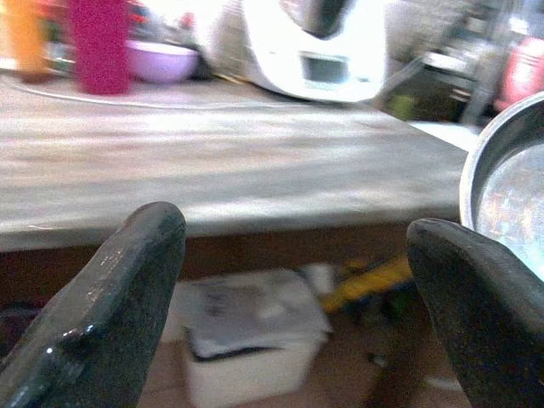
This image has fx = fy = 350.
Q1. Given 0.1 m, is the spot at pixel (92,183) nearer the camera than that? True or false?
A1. false

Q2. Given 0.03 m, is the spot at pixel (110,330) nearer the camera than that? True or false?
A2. false

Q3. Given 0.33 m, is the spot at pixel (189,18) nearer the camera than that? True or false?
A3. false

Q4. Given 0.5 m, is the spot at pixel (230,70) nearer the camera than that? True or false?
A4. false

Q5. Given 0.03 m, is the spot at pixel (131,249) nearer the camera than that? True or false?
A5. false

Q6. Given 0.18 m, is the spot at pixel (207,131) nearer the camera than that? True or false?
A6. false

